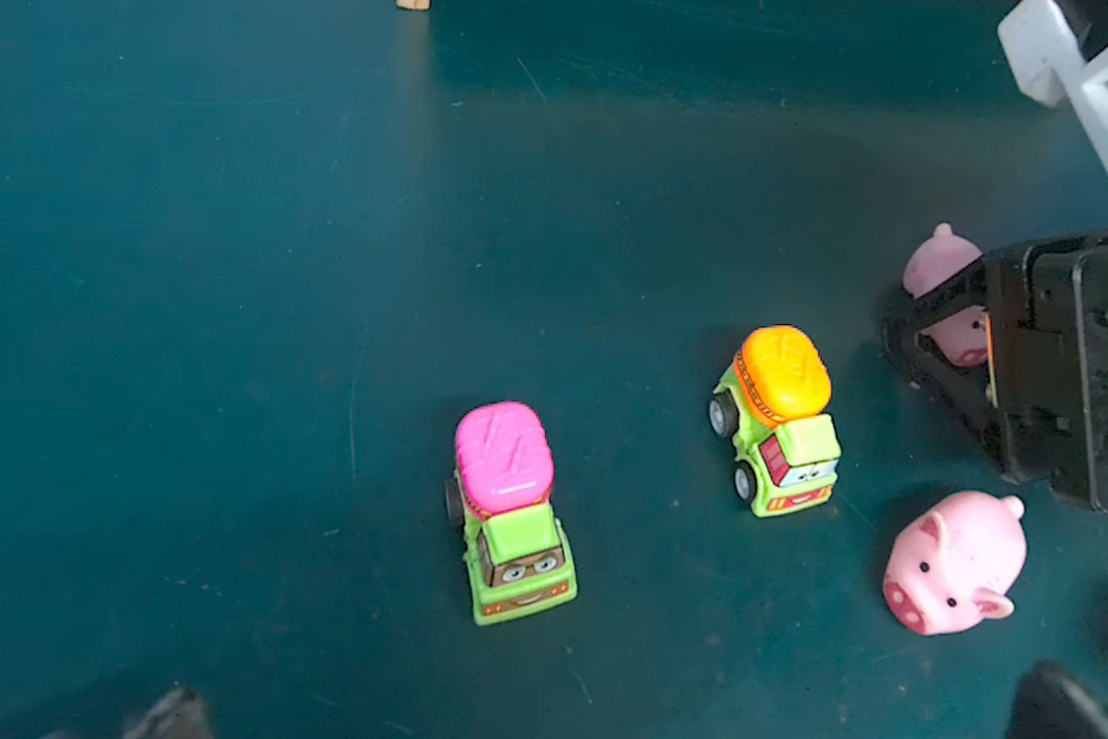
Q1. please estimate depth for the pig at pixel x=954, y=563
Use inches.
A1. I'd estimate 9.4 inches.

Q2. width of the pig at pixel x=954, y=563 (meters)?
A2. 0.040 meters wide.

